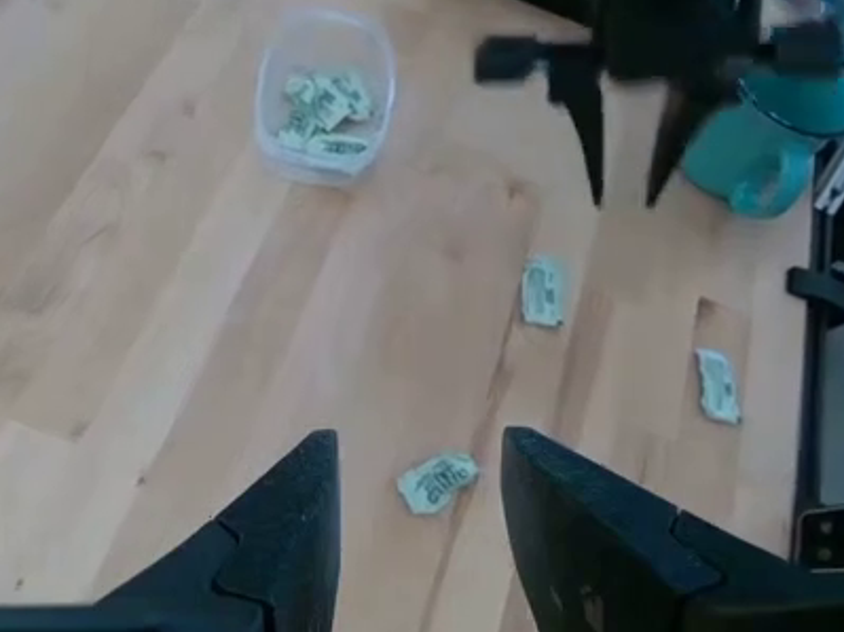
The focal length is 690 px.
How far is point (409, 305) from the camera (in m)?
0.49
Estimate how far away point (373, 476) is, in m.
0.43
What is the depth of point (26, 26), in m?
0.54
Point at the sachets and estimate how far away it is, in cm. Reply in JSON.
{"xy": [441, 480], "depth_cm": 43.7}
